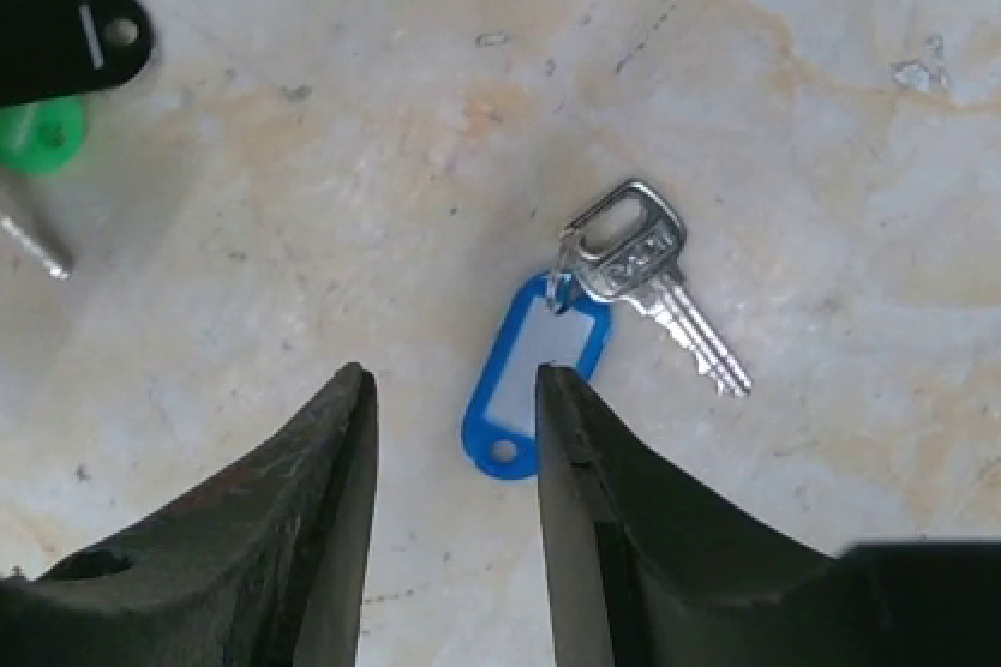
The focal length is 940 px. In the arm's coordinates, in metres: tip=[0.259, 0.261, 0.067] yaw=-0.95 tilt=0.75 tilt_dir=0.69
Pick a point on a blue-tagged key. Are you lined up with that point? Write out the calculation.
Blue-tagged key: pixel (536, 334)
Where the gripper would land if lowered vertically: (480, 314)
Offset right in the picture ~ 0.012 m
Offset up in the picture ~ -0.004 m
Picture right, in the arm's axes = (cos(yaw), sin(yaw)) = (cos(-0.95), sin(-0.95)) = (0.582, -0.813)
Picture up, in the arm's axes = (-sin(yaw), cos(yaw)) = (0.813, 0.582)
Move = offset right * picture right + offset up * picture up = 0.012 * (0.582, -0.813) + (-0.004) * (0.813, 0.582) = (0.004, -0.012) m
Target = tip + move = (0.259, 0.261) + (0.004, -0.012) = (0.263, 0.249) m
Distance to move = sqrt(0.004**2 + (-0.012)**2) = 0.013 m
Lined up (within 0.02 m)? 0.013 < 0.02, so yes
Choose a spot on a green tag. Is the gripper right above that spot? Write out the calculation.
Green tag: pixel (30, 137)
Where the gripper would land if lowered vertically: (480, 314)
Offset right in the picture ~ -0.096 m
Offset up in the picture ~ 0.037 m
Picture right, in the arm's axes = (cos(yaw), sin(yaw)) = (cos(-0.95), sin(-0.95)) = (0.582, -0.813)
Picture up, in the arm's axes = (-sin(yaw), cos(yaw)) = (0.813, 0.582)
Move = offset right * picture right + offset up * picture up = -0.096 * (0.582, -0.813) + 0.037 * (0.813, 0.582) = (-0.026, 0.100) m
Target = tip + move = (0.259, 0.261) + (-0.026, 0.100) = (0.233, 0.361) m
Distance to move = sqrt((-0.026)**2 + 0.100**2) = 0.103 m
Lined up (within 0.02 m)? 0.103 >= 0.02, so no
